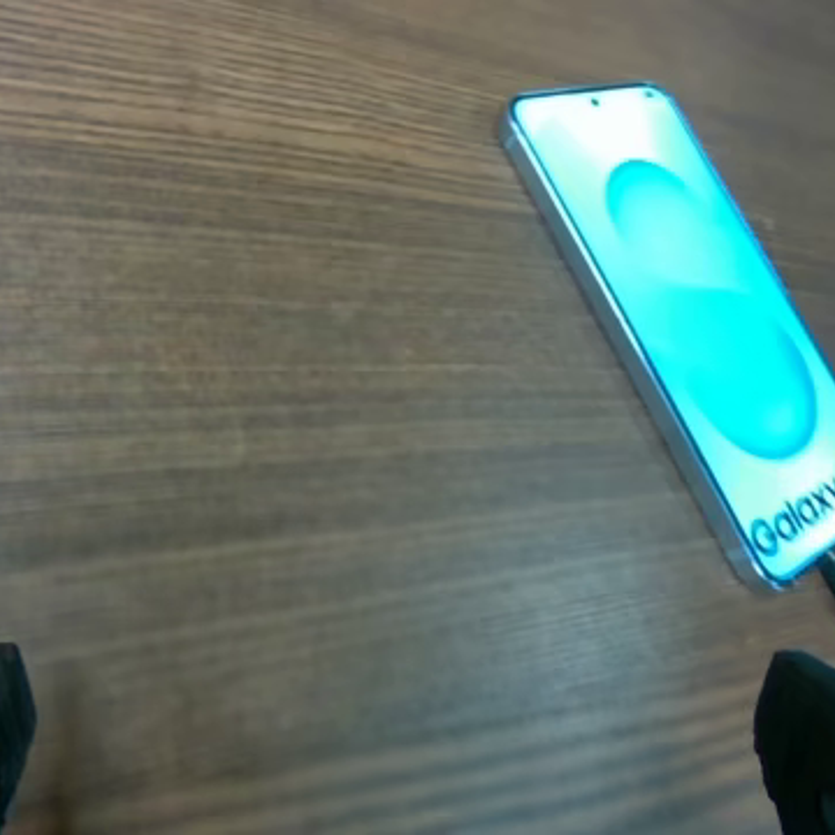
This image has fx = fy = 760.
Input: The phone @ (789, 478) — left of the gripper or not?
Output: Nope
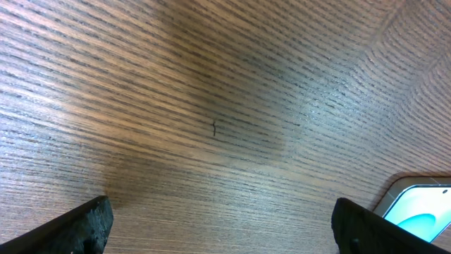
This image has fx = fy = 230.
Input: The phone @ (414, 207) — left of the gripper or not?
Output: Nope
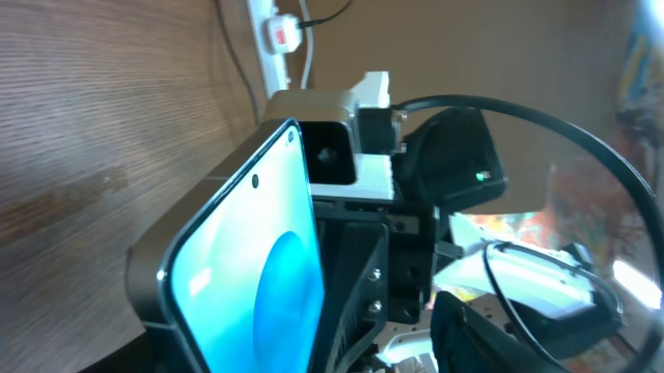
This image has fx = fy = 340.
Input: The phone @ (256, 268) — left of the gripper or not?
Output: Yep
